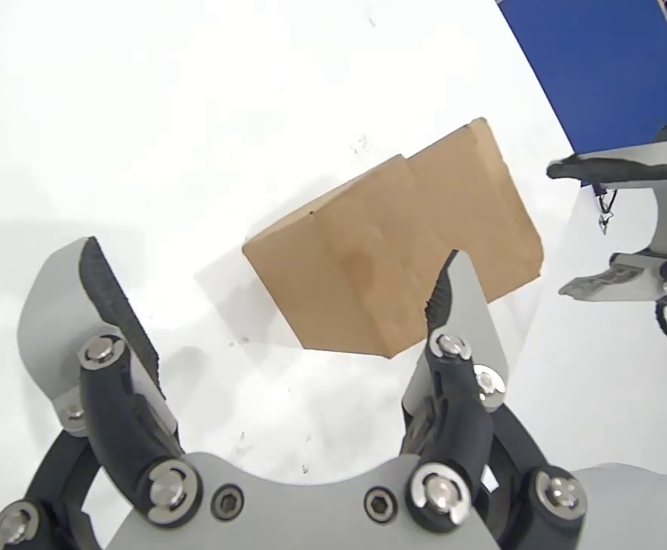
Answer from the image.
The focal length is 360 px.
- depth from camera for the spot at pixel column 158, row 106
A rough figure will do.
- 20 cm
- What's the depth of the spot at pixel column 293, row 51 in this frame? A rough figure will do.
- 27 cm
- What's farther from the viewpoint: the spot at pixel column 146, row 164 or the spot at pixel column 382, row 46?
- The spot at pixel column 382, row 46
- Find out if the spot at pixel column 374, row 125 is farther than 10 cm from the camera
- Yes
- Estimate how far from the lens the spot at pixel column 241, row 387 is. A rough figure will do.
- 21 cm
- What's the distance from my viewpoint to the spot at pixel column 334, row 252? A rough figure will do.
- 17 cm
